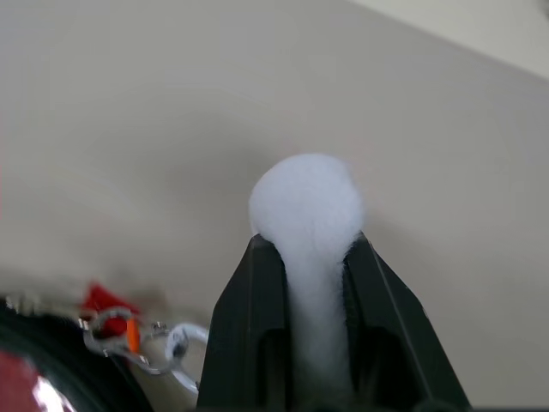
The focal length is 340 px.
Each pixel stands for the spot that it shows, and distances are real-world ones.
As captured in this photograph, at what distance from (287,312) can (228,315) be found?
0.036 ft

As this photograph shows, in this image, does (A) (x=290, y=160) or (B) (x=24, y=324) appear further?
(B) (x=24, y=324)

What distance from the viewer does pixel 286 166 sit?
0.09 m

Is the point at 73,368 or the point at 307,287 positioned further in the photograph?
the point at 73,368

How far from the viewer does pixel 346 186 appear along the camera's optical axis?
8.1 centimetres

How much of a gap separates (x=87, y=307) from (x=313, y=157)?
0.10 metres

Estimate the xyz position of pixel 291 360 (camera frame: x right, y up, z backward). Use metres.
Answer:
(0.004, -0.029, -0.063)

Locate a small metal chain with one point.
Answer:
(129, 336)

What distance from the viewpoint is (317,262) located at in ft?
0.23

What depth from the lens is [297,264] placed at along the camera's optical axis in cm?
7.1

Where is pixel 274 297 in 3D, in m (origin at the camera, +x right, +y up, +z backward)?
(0.001, -0.017, -0.062)

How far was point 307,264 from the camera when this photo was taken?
0.232 ft

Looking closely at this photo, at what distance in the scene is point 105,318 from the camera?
126 mm

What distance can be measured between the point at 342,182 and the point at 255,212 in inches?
0.88

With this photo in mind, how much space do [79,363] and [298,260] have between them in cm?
9.8

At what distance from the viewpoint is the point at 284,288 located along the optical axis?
6.5 centimetres

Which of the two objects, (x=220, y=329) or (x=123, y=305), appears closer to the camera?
(x=220, y=329)

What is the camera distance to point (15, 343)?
11.9cm
